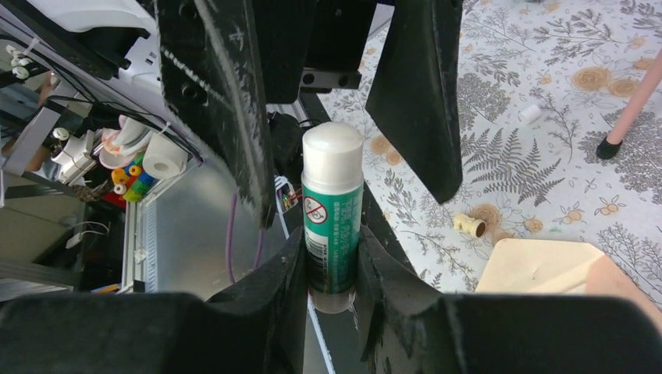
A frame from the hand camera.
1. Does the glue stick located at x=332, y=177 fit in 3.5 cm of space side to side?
yes
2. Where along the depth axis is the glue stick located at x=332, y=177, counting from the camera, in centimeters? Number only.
9.6
